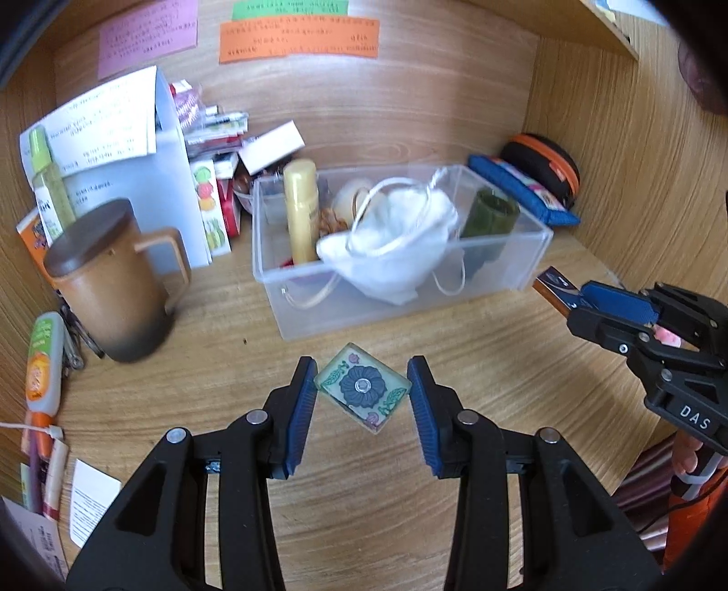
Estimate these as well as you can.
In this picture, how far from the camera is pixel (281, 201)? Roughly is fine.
0.28 metres
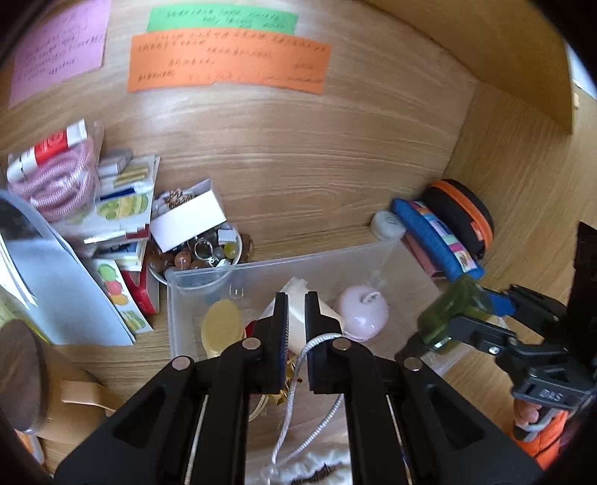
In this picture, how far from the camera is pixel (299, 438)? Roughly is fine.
0.15 metres
